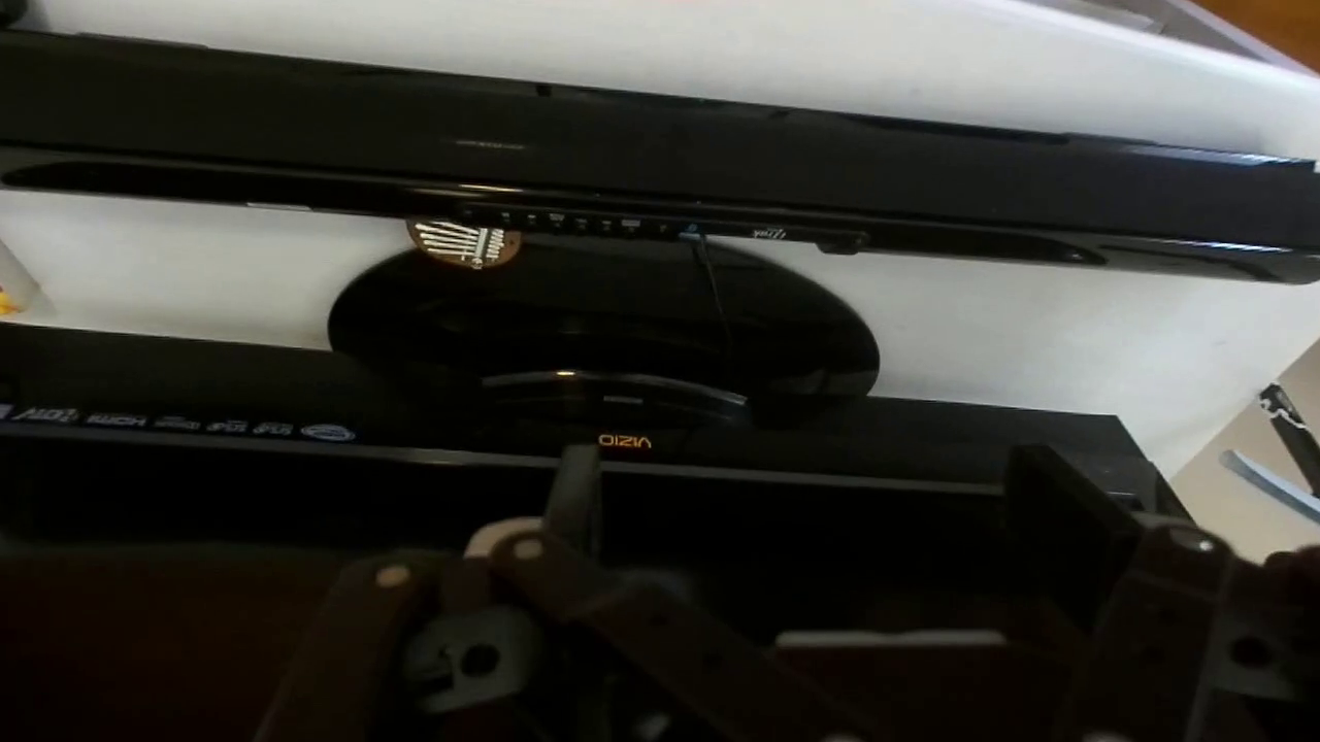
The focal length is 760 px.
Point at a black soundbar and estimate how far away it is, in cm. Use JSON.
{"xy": [144, 120], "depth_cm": 36.1}
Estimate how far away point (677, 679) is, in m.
0.081
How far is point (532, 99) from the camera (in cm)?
39.4
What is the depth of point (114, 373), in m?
0.452
